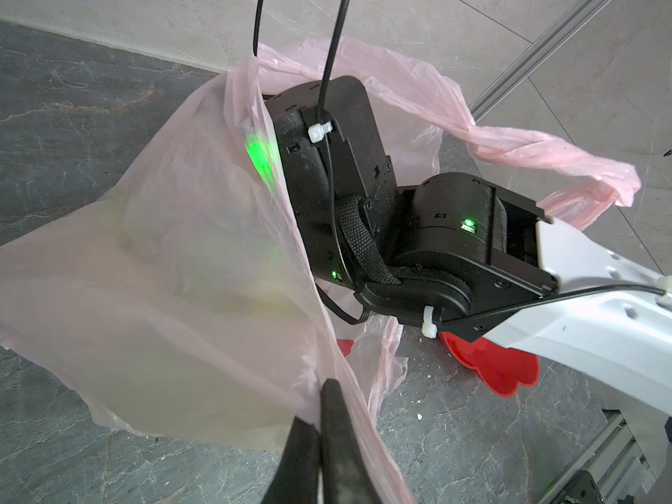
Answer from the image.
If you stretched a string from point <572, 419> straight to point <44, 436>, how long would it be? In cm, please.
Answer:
It's about 76.2 centimeters.
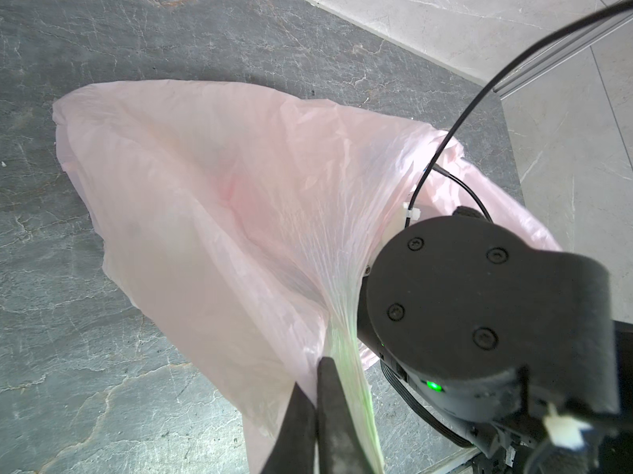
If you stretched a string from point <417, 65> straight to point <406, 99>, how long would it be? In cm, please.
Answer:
It's about 10.9 centimeters.
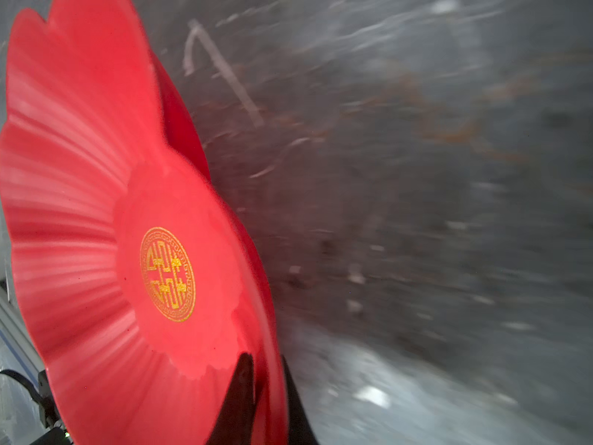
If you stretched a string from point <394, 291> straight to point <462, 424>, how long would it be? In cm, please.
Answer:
It's about 5.2 centimeters.
